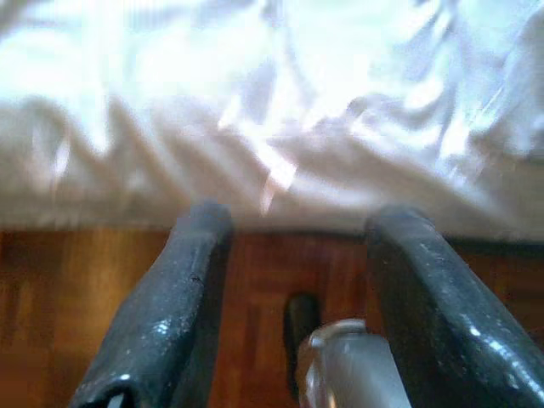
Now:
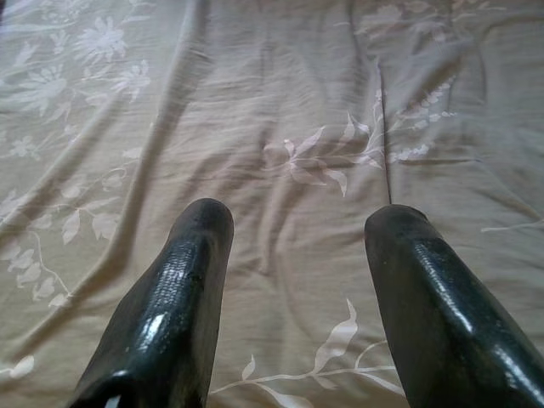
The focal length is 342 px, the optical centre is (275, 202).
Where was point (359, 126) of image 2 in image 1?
out of view
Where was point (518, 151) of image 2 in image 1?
out of view
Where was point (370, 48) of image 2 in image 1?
out of view
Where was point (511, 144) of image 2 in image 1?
out of view
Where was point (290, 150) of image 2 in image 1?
out of view
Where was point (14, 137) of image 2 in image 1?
out of view
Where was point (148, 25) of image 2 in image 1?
out of view
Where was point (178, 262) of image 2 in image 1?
on the gripper
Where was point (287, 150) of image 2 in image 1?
out of view
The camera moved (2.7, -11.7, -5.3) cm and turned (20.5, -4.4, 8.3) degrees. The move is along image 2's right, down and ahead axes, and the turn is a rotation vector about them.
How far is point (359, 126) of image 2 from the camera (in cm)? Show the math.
Match in image 1: out of view, so can't triangulate
Depth by eye ≈ 39.1 cm
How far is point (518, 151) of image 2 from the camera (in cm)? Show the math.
Match in image 1: out of view, so can't triangulate
Depth by eye ≈ 36.2 cm
